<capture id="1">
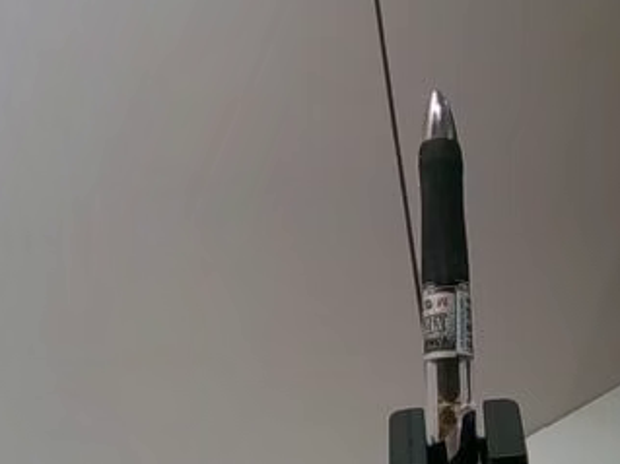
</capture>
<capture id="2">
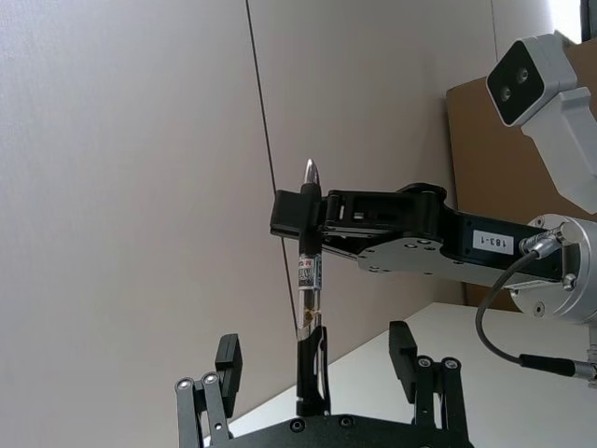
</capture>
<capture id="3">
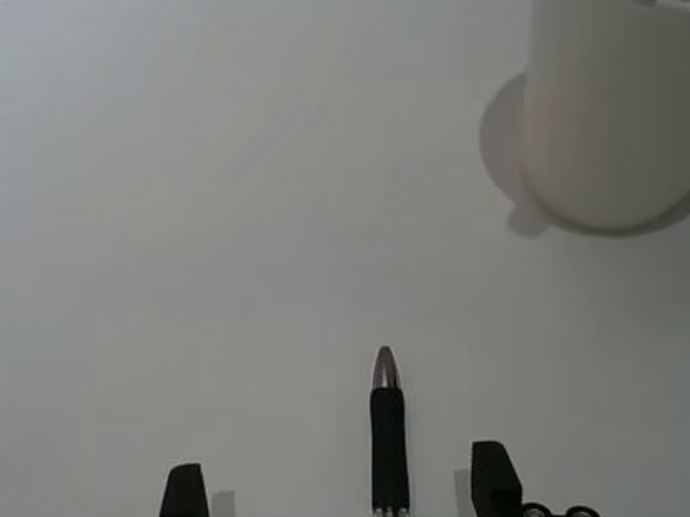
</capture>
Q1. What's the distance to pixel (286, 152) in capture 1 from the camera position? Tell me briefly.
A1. Somewhere near 532 mm.

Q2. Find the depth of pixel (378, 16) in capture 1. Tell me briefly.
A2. I'd say 568 mm.

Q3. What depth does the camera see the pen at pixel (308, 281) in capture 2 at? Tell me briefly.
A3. About 181 mm.

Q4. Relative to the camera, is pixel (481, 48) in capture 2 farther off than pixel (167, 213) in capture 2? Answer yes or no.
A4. yes

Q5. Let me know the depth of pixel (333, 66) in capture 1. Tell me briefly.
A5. 548 mm.

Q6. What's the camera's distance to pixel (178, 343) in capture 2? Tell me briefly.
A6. I'd say 473 mm.

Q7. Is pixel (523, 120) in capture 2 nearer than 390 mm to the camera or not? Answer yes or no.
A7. yes

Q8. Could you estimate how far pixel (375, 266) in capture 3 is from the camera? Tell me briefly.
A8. I'd estimate 241 mm.

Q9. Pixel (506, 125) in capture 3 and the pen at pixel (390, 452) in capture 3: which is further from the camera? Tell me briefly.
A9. Pixel (506, 125) in capture 3, by depth.

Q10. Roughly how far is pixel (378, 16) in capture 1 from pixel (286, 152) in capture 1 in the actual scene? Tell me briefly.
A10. That's roughly 131 mm.

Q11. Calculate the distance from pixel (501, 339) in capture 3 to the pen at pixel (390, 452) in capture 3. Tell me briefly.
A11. Roughly 54 mm in a straight line.

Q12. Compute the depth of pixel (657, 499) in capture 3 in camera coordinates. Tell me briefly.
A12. 202 mm.

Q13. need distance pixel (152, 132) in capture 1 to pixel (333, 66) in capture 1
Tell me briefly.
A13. Looks like 141 mm.

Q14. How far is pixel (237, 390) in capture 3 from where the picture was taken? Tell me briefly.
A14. I'd say 224 mm.

